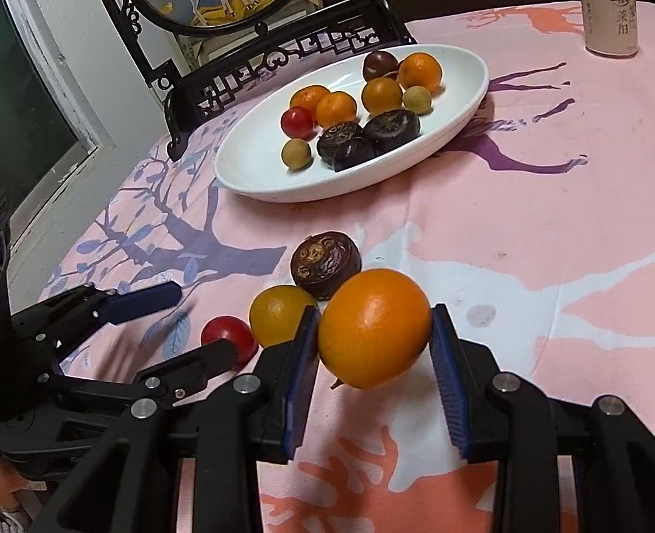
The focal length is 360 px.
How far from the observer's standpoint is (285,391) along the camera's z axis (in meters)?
0.085

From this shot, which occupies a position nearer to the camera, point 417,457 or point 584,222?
point 417,457

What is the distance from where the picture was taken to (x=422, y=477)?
12.0 cm

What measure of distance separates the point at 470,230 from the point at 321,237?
85 mm

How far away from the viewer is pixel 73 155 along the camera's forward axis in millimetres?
1109

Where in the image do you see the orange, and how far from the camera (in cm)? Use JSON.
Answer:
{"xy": [375, 328], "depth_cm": 10.8}

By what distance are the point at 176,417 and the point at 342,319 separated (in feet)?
0.193

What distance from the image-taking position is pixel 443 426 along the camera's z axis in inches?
5.14

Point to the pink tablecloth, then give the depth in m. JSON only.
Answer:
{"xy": [616, 223], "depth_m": 0.144}

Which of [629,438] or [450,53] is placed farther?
[450,53]

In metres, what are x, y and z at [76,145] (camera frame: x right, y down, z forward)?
(-1.020, -0.429, 1.114)

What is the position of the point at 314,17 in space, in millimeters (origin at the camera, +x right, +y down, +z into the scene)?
(-29, -345, 419)

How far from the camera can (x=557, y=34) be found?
0.302m

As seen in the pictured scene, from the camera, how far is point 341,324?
0.112 metres

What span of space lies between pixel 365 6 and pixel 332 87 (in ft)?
0.537

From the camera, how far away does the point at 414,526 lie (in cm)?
10.8

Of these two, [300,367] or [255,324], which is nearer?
[300,367]

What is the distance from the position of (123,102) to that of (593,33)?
4.871ft

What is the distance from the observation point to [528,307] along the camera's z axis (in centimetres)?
14.5
